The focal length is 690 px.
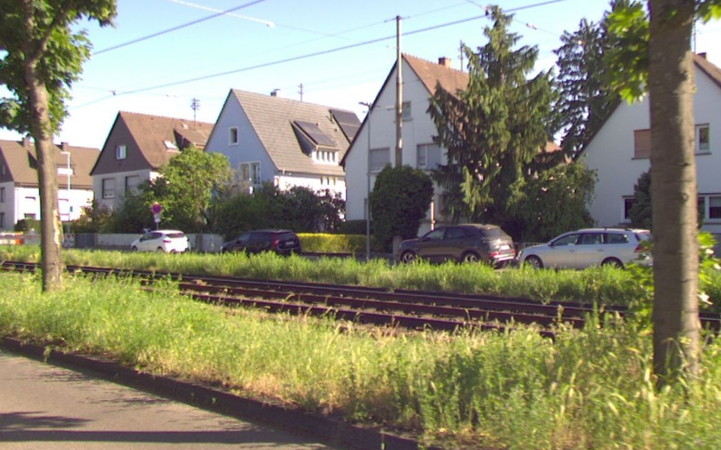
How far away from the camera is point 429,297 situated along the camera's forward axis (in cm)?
1548

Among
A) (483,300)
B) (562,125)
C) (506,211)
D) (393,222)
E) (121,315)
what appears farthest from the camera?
(393,222)

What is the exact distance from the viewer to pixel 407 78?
38.8 metres

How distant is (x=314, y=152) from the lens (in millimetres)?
49864

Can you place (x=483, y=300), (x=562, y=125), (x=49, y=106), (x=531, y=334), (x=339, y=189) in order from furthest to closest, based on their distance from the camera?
(x=339, y=189) > (x=562, y=125) > (x=483, y=300) > (x=49, y=106) > (x=531, y=334)

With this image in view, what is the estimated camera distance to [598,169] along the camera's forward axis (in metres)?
31.1

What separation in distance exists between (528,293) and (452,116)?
1771 cm

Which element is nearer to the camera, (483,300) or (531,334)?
(531,334)

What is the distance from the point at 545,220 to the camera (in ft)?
86.1

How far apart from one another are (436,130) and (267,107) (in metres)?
18.2

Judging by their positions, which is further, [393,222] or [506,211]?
[393,222]

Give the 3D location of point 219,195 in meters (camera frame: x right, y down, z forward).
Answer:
(-9.53, -1.98, 47.68)

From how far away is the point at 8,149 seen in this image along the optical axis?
263ft

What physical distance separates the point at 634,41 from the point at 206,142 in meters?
61.5

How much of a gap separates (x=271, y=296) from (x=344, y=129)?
1624 inches

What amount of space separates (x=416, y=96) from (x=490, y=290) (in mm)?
24885

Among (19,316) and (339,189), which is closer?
(19,316)

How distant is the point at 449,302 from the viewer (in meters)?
15.3

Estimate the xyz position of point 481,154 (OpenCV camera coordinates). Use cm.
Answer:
(534, -302, 3031)

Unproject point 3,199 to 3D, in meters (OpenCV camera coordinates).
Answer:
(-39.74, -2.77, 79.36)

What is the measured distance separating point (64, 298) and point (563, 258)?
15.7 metres

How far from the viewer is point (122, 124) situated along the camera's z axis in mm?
60579

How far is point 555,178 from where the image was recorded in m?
27.0
